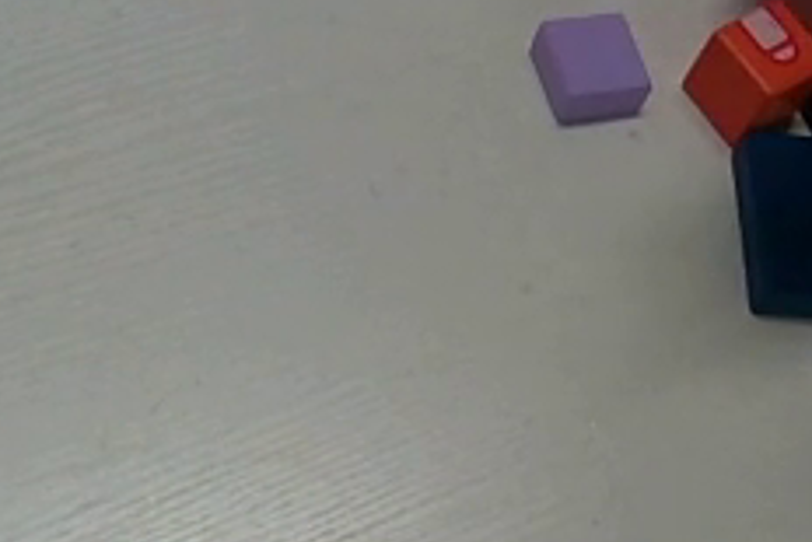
the orange block seen at (761, 68) how wide
Round it. Looks like 4 cm.
How far back from the lens is the dark blue block seen at (782, 173)? Round it. 44 cm.
What's the length of the vector from the dark blue block seen at (782, 173) to the orange block seen at (761, 68)? Round it. Around 3 cm, point to point.
